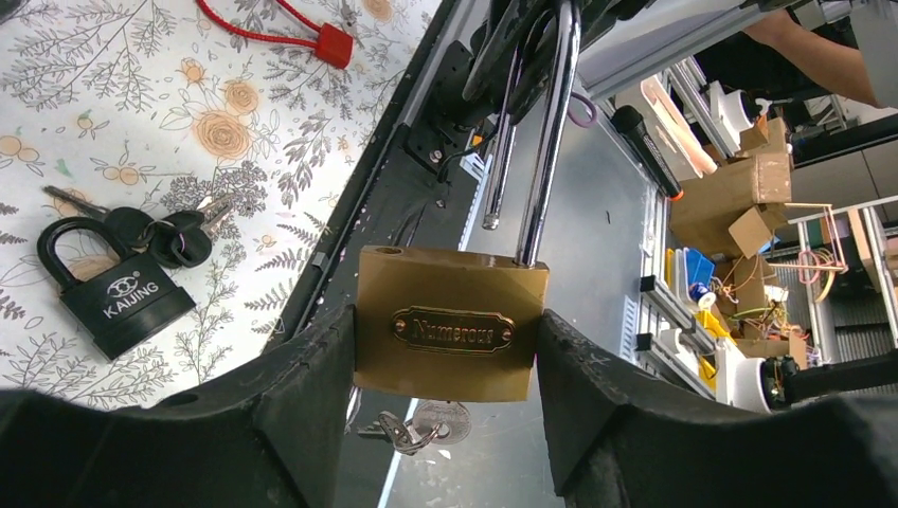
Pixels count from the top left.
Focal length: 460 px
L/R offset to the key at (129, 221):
Left by 8.4 inches
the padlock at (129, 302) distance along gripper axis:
3.0 inches
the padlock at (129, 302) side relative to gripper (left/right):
Left
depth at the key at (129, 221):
11.9 inches
